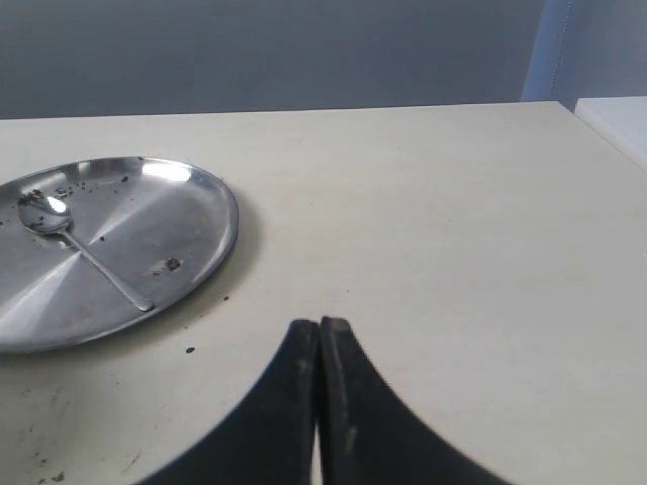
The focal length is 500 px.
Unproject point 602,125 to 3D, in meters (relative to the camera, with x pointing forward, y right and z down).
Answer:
(0.616, 0.343, -0.121)

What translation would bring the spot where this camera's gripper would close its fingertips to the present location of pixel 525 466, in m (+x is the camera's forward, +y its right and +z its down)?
(0.151, 0.110, 0.099)

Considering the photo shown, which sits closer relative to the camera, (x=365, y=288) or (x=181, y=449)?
(x=181, y=449)

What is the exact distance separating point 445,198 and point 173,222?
262 mm

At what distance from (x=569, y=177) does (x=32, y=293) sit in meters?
0.510

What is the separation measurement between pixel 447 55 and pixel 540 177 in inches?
17.17

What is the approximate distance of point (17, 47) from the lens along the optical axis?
0.802m

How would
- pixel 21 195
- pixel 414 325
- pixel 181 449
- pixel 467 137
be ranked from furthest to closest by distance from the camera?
pixel 467 137, pixel 21 195, pixel 414 325, pixel 181 449

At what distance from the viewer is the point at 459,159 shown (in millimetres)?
560

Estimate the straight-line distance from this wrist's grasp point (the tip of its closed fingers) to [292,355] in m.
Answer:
0.026

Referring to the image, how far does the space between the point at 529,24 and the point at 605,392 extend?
2.422 feet

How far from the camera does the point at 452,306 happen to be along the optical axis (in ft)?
1.218

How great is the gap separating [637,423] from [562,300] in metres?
0.103

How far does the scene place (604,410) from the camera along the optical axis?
29.8 centimetres

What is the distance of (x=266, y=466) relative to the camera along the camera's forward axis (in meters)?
0.062

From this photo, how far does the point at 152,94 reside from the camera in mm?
868

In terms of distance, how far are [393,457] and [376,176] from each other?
47.6 cm

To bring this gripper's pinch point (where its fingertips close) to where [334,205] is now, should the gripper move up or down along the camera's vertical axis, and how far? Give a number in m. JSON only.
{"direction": "up", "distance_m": 0.050}

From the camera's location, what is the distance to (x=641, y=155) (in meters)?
0.548

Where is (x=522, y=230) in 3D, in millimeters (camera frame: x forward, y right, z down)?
(449, 179, 6)

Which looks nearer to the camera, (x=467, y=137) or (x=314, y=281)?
(x=314, y=281)

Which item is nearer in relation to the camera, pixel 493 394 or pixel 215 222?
pixel 493 394

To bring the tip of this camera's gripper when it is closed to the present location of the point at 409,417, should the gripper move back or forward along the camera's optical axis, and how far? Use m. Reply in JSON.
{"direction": "back", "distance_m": 0.044}

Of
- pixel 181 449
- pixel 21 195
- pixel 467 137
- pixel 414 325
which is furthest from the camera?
pixel 467 137

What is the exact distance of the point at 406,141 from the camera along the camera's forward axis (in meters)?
0.597

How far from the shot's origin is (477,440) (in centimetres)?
28.4

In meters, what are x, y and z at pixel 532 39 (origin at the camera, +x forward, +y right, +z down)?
(0.883, 0.369, -0.324)
